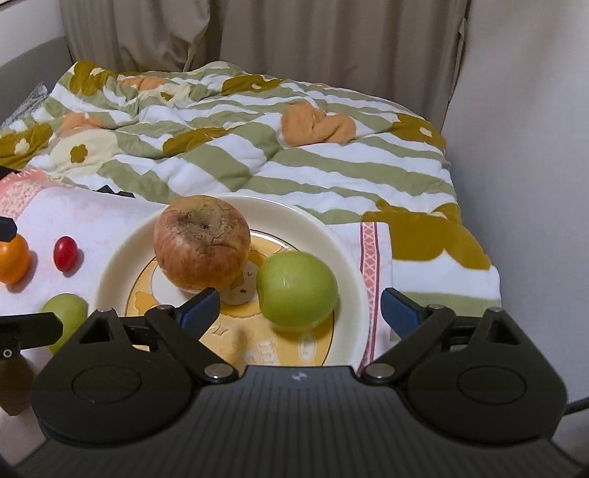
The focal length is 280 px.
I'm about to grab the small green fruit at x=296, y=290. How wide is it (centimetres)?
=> 5.1 centimetres
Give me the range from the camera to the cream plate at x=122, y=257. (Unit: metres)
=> 0.189 metres
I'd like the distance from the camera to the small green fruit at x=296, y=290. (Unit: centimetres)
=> 16.3 centimetres
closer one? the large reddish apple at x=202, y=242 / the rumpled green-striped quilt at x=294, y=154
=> the large reddish apple
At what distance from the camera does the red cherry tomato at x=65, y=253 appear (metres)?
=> 0.191 metres
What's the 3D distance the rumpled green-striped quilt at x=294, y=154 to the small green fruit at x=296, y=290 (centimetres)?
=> 57.5 centimetres
